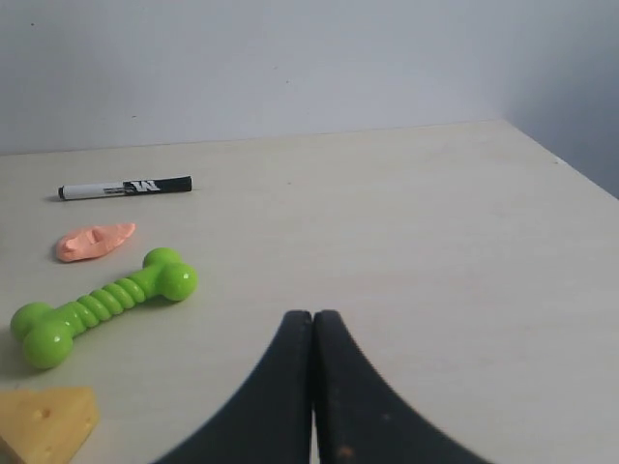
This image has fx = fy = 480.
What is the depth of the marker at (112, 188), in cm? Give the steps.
True span: about 14.7 cm
Edges: (58, 193), (191, 183)
Apparent span = sqrt((191 - 58)^2 + (193 - 183)^2) = 133 px
Distance = focal length * true span / apparent span = 480 * 14.7 / 133 = 53.1 cm
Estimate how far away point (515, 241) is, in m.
0.468
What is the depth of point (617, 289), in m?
0.407
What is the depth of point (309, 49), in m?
0.643
